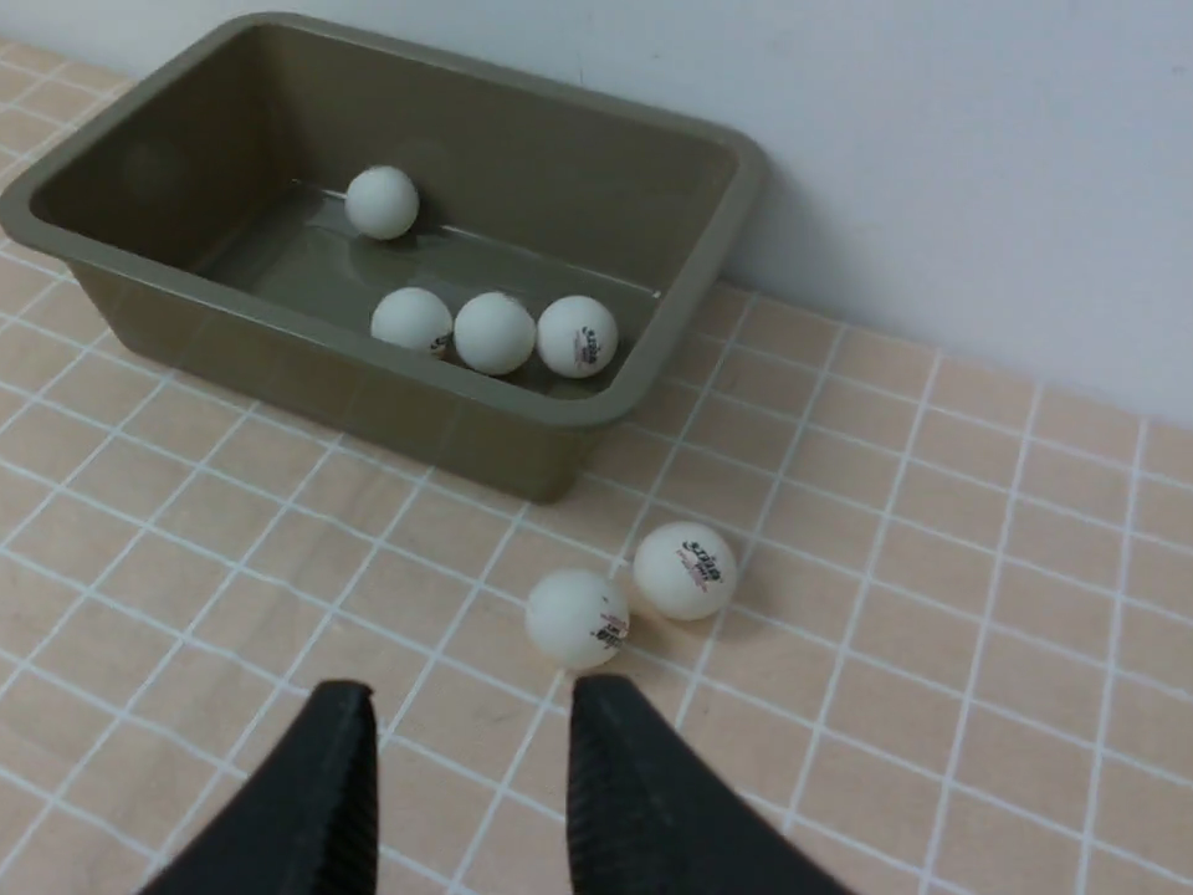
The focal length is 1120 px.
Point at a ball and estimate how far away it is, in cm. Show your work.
Position in the image: (684, 563)
Opposite edges: (652, 532), (720, 607)
Size in the image = √((720 - 652)² + (607 - 532)²) = 101 px
Actual size ≈ 3.9 cm
Depth = focal length · actual size / size in the image = 1120 · 3.9 / 101 = 43.2 cm
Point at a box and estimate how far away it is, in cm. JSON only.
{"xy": [590, 190], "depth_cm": 59.4}
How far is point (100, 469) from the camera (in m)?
0.524
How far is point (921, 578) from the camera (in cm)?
47.9
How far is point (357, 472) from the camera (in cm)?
52.1
